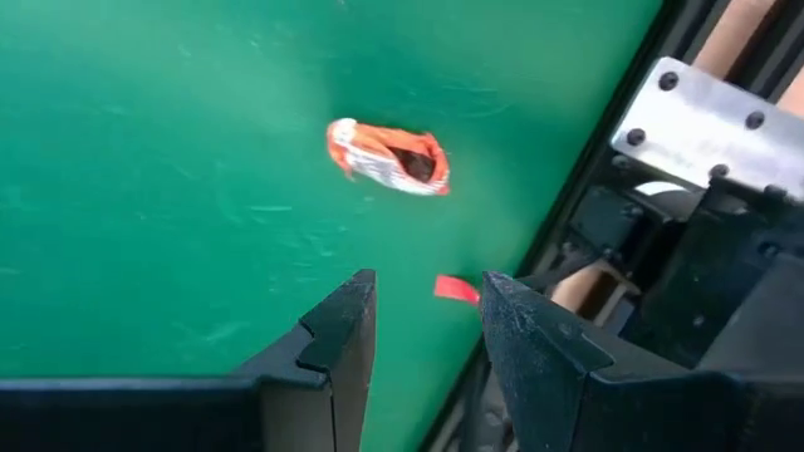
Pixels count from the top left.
does the gripper's pointing line pass within 0.5 in of the red-and-white candy near (386, 153)
no

Gripper needs to go left or right to reach the small red scrap near (457, 289)?
right

How far away along the pointing direction is the small red scrap near (457, 289) from the gripper fingertips? Report lengths in inches. Just the number.
5.8

Teleop check — nudging the hand 2.2 in forward, would it still be short of the red-and-white candy near (386, 153)?
yes

